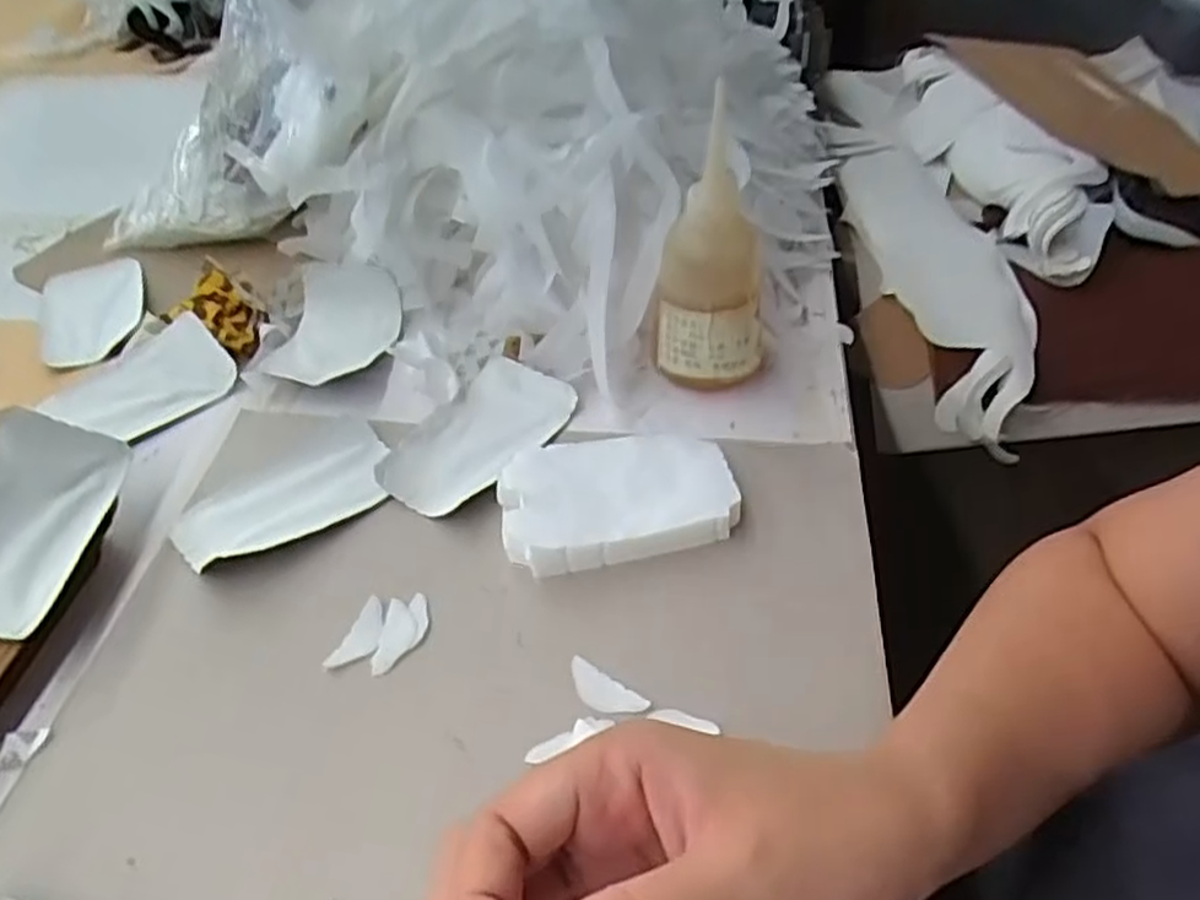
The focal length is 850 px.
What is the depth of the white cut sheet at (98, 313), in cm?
59.9
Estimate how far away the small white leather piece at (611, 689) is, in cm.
37.6
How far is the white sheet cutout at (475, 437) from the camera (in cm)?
48.8
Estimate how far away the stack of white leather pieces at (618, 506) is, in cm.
44.6
